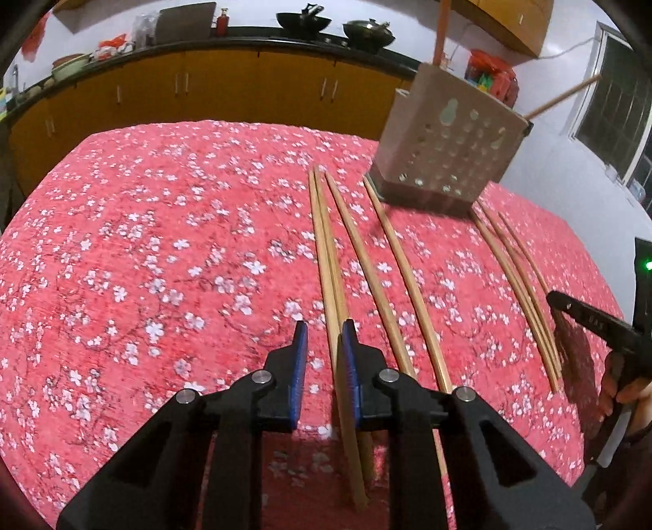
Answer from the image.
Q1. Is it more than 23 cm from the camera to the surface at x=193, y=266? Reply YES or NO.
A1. NO

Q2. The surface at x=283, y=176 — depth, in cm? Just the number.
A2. 22.7

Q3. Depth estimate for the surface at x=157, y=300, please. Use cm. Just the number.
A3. 12.2

